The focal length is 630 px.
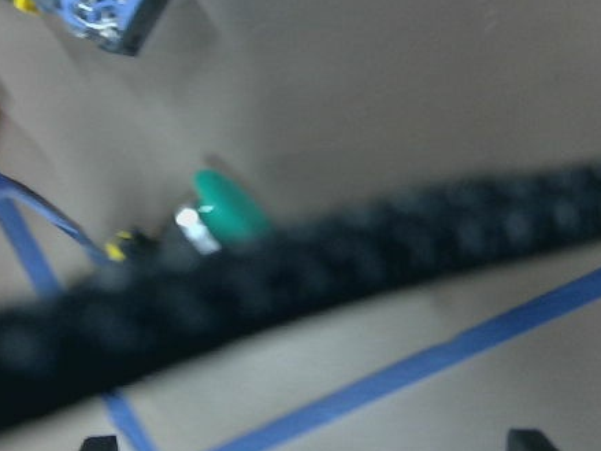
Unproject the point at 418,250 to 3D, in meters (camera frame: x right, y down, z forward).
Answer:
(0.037, 0.008, 0.206)

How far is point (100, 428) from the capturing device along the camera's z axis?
0.697ft

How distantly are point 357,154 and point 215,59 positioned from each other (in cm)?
5.4

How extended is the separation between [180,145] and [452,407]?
12.5cm

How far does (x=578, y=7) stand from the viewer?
20.1 cm

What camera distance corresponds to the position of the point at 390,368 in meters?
0.21

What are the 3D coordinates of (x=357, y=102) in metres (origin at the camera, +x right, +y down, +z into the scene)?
(0.018, -0.039, 0.204)

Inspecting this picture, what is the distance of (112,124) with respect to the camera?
202 mm

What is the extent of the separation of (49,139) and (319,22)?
0.10 m

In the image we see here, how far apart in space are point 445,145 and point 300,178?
1.84 inches

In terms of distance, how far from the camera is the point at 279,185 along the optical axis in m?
0.21

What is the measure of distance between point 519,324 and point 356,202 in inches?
2.58

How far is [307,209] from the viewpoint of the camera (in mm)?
207

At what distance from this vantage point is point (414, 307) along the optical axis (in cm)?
21.0

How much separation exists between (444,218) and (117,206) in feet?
0.35

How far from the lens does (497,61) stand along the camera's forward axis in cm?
20.0

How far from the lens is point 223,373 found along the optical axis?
214 mm

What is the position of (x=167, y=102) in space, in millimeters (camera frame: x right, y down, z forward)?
(-43, -40, 201)
